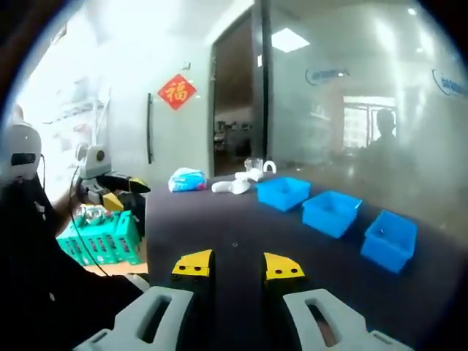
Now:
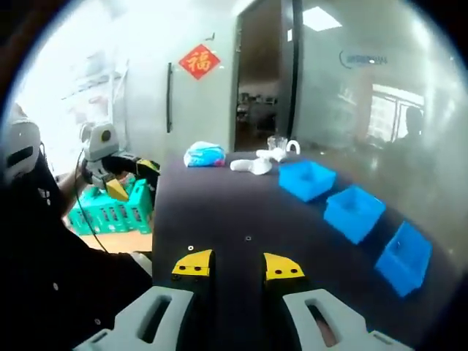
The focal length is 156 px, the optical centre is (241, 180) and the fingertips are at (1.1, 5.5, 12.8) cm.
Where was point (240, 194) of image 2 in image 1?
[223, 212]
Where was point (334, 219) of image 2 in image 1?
[312, 221]
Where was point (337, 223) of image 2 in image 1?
[316, 223]
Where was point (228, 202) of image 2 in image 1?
[213, 218]
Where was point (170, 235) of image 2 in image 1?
[164, 250]
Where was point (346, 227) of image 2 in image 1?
[326, 226]
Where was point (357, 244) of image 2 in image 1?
[339, 238]
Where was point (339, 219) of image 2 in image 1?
[317, 219]
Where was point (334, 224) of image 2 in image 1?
[313, 225]
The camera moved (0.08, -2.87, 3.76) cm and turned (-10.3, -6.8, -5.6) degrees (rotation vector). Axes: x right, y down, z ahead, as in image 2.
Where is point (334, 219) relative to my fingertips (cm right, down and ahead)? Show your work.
In image 1: (312, 221)
Lens distortion: too large to triangulate
Depth ≈ 28.7 cm
Right of the camera ≈ 20.1 cm
Down from the camera ≈ 8.5 cm
From the fingertips = (right, down, depth) - fingertips = (20.1, 8.5, 28.7) - (1.1, 5.5, 12.8) = (19.0, 3.0, 15.9) cm
Is that point where the fingertips would close? no
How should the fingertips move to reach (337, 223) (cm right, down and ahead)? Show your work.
In image 1: (316, 223)
Lens distortion: significant, but it mostly cancels in the depth
Corrected for the turn = (316, 223) rotated by (10.3, 6.8, 5.6) degrees = (333, 204)
Parallax in y = 204 - 223 = -19 px
Pixels from centre = 204 - 180 = 24 px
Depth = (focal length * move down - pixels from centre * move ahead) / parallax = (156 * (-2.87) - 24 * 3.76) / (-19) = (-447.72 - 90.24) / (-19) = -537.96 / (-19) = 28.3 cm
Right of the camera ≈ 20.8 cm
Down from the camera ≈ 9.4 cm
From the fingertips = (right, down, depth) - fingertips = (20.8, 9.4, 28.3) - (1.1, 5.5, 12.8) = (19.7, 3.9, 15.5) cm
Is that point where the fingertips would close? no
